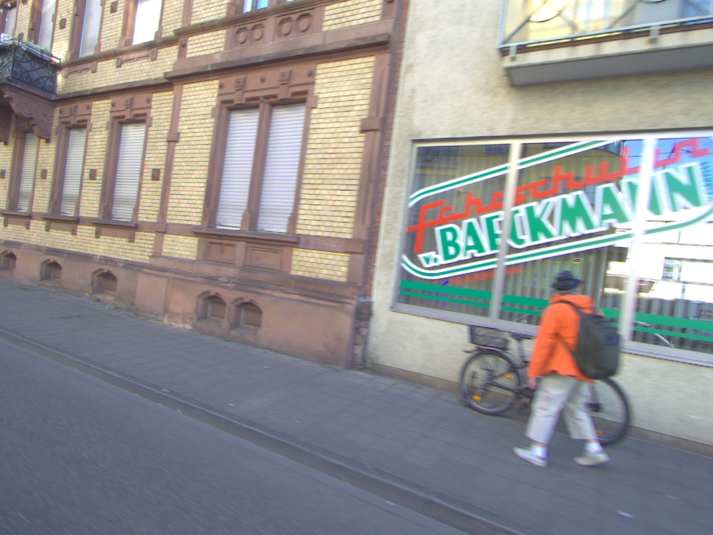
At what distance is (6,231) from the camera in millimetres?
11800

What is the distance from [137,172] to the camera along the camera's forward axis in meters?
9.54

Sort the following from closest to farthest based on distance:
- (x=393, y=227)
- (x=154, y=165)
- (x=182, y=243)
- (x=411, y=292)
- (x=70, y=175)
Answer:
(x=393, y=227) < (x=411, y=292) < (x=182, y=243) < (x=154, y=165) < (x=70, y=175)

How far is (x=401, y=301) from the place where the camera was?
21.5 feet

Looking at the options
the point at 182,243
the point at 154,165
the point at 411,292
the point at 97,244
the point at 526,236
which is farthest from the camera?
the point at 97,244

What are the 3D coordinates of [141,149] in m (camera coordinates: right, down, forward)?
(-4.70, -2.47, 9.57)

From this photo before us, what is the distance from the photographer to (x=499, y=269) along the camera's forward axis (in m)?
5.58

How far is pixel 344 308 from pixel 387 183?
71.9 inches

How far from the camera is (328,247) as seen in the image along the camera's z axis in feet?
21.5

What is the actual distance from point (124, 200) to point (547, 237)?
8.67m

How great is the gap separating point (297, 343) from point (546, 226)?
3717 millimetres

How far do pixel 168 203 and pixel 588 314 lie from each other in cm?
742

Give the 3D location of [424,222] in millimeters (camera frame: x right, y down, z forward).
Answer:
(944, -602, 6163)

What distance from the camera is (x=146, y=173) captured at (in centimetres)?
904

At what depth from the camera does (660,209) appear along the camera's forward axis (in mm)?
4809

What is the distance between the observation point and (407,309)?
19.9 feet

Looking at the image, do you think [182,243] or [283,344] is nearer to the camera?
[283,344]

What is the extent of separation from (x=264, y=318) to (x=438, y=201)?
3.13 meters

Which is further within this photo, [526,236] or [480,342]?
[526,236]

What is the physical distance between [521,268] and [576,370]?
200cm

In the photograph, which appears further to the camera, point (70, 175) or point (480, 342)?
point (70, 175)

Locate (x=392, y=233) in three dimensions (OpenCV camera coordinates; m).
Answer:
(0.51, -0.46, 6.26)

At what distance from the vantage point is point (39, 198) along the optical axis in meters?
11.1
